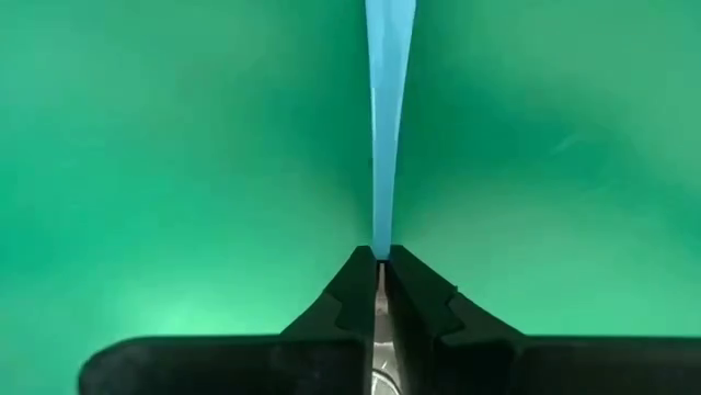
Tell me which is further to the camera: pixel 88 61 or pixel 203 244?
pixel 203 244

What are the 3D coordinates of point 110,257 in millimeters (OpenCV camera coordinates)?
(-96, 22, 139)

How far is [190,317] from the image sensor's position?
14.8 cm

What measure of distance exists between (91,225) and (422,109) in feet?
0.42

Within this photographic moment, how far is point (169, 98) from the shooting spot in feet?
0.35

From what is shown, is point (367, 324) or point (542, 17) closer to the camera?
point (367, 324)

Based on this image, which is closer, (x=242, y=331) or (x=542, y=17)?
(x=542, y=17)

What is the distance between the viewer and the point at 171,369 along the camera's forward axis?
0.115 feet

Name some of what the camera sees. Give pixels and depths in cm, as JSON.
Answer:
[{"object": "blue handle narrows", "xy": [381, 244], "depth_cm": 10.6}, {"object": "thin light-blue handle", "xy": [382, 121], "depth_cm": 9.7}]

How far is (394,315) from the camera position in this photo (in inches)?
3.54

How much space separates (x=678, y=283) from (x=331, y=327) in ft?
0.40

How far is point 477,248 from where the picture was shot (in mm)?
117

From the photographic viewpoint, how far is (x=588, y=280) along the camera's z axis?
117 mm

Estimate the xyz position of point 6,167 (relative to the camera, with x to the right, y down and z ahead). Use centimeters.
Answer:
(-12.4, -1.2, 12.6)

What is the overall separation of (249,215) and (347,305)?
6.6cm

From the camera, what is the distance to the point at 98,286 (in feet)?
0.48

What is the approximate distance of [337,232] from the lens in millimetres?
121
